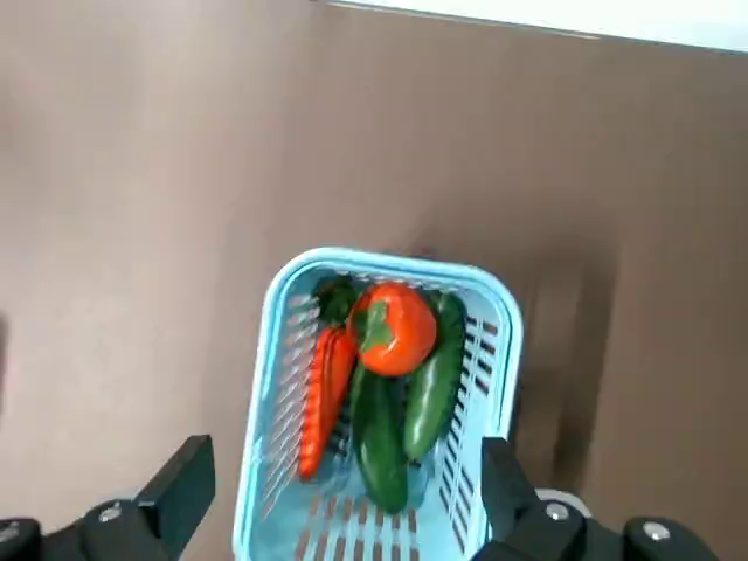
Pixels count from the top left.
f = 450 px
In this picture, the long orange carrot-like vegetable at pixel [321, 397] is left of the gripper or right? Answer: With the gripper as reference, the long orange carrot-like vegetable at pixel [321, 397] sits to the left.
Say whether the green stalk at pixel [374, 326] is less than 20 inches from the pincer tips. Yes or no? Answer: yes
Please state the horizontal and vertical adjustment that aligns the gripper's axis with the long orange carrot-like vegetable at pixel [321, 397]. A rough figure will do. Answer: The in-plane displacement from the gripper axis to the long orange carrot-like vegetable at pixel [321, 397] amounts to 5 centimetres to the left and 10 centimetres down.
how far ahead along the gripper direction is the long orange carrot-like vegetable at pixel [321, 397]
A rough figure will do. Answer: The approach depth from the fingertips to the long orange carrot-like vegetable at pixel [321, 397] is about 30 centimetres.
